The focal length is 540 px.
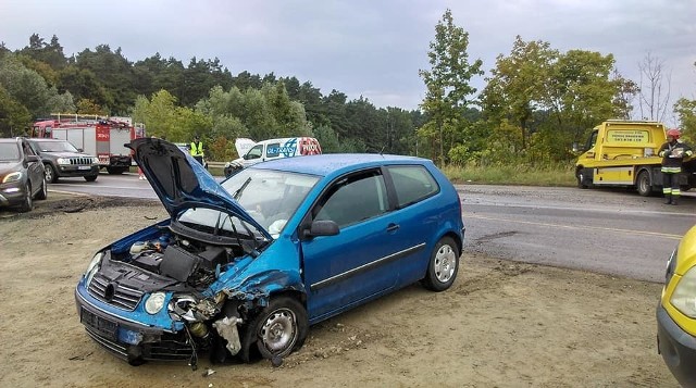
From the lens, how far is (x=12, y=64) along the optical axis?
240ft

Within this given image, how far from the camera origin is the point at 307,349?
442 cm

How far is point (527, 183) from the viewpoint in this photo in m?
21.7

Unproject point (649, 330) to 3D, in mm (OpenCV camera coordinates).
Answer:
(2719, 1234, 4844)

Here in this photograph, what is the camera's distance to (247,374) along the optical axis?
391 cm

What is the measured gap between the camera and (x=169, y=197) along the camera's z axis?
4.77 meters

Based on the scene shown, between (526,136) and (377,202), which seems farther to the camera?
(526,136)

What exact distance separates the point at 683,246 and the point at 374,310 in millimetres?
2956

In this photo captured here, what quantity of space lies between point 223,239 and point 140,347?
104cm

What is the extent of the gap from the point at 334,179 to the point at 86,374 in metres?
2.51

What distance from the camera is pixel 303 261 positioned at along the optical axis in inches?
170

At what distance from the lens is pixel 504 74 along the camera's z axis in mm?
33000

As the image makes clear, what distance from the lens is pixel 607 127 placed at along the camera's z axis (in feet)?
60.8

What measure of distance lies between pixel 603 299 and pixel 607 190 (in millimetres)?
14179

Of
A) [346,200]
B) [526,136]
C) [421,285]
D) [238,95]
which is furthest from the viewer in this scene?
[238,95]

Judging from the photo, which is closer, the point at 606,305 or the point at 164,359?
the point at 164,359

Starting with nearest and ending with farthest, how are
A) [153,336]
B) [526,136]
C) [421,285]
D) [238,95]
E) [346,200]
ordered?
1. [153,336]
2. [346,200]
3. [421,285]
4. [526,136]
5. [238,95]

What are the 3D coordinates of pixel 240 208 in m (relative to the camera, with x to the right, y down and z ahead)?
(-0.83, 0.11, 4.19)

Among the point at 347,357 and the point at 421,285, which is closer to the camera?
the point at 347,357

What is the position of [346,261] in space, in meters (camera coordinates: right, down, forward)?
(-0.01, 0.59, 4.68)

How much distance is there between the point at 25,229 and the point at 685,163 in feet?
52.1

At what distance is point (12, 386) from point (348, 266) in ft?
8.74

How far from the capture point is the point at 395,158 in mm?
5918
